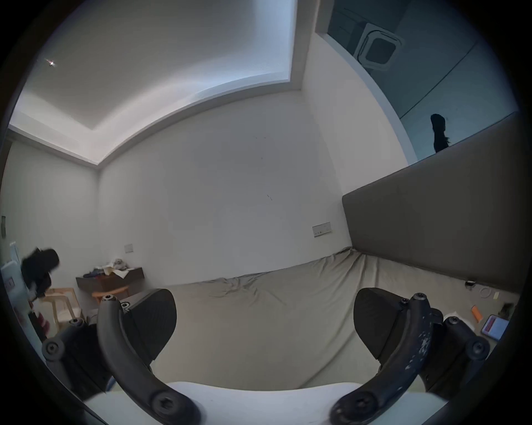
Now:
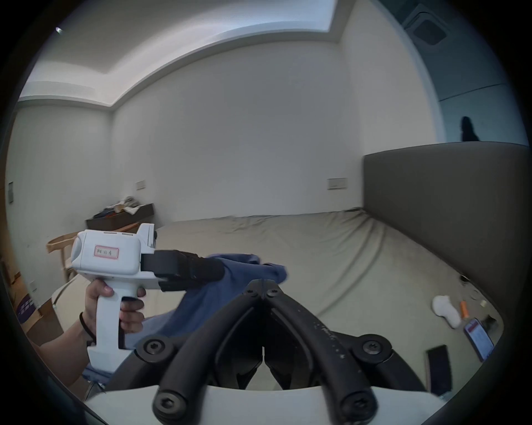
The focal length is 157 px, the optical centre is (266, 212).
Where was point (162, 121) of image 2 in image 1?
[146, 184]
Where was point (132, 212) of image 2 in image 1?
[122, 276]
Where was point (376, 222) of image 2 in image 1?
[369, 258]
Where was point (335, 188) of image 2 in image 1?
[320, 234]
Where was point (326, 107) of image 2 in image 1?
[299, 156]
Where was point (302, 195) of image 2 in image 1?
[290, 247]
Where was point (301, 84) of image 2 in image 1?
[273, 138]
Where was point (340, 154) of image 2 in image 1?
[320, 199]
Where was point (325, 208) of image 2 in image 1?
[315, 255]
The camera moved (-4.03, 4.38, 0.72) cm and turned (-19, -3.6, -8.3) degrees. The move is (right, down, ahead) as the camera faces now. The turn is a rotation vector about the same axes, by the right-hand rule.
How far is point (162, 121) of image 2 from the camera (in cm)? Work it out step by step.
Match in image 1: (146, 184)
Lens distortion: too large to triangulate
Depth ≈ 133.3 cm
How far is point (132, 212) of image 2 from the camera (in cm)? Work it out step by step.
Match in image 1: (122, 276)
Lens distortion: too large to triangulate
Depth ≈ 124.6 cm
